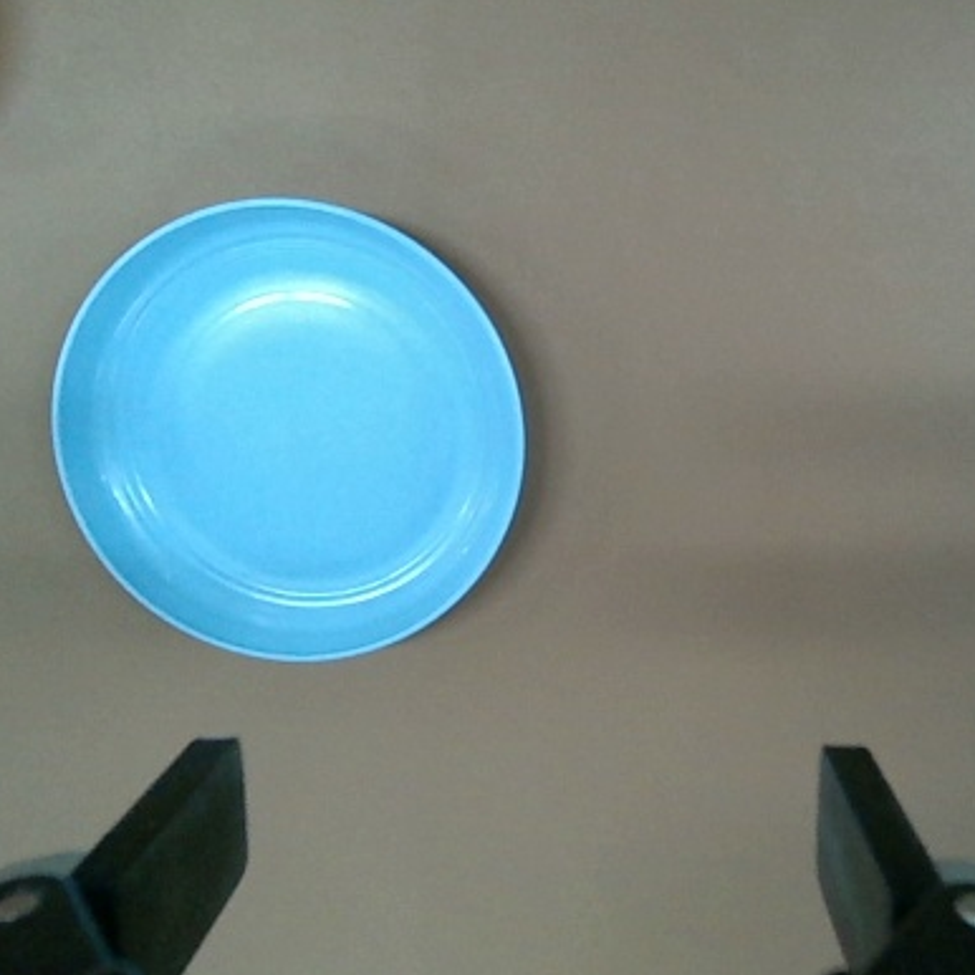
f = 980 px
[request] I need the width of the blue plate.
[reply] ~19.9 centimetres
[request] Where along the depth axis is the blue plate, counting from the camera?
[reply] ~42.9 centimetres
